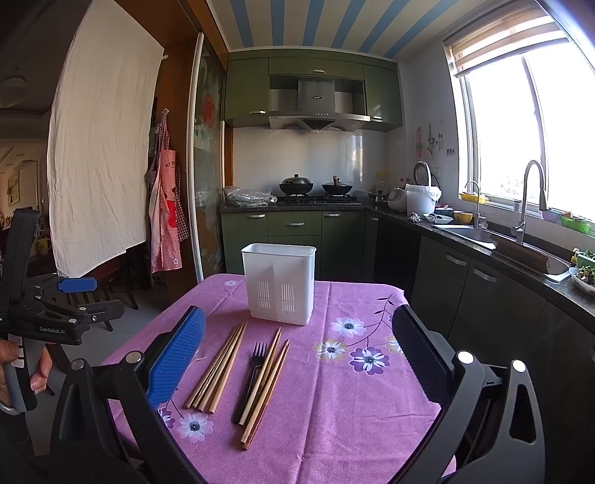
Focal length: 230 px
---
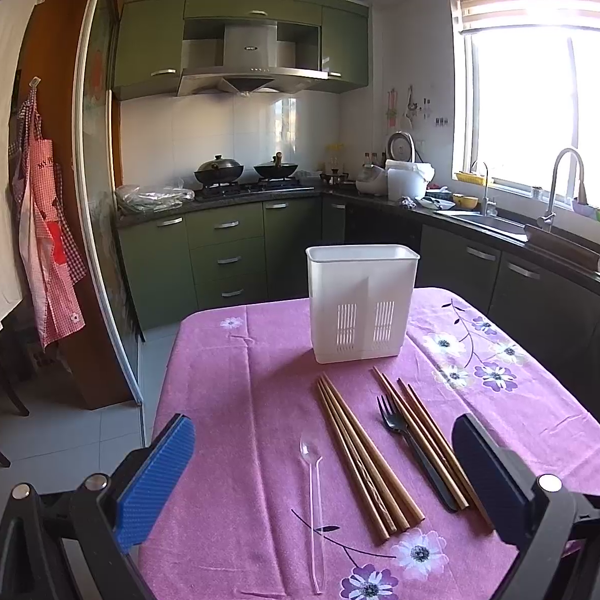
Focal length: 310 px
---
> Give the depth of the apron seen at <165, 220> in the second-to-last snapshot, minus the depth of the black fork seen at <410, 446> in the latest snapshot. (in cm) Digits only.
92.0
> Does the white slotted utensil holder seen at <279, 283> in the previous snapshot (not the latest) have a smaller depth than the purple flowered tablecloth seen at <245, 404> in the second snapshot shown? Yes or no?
no
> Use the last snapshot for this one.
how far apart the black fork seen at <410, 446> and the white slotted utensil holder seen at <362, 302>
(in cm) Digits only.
19.0
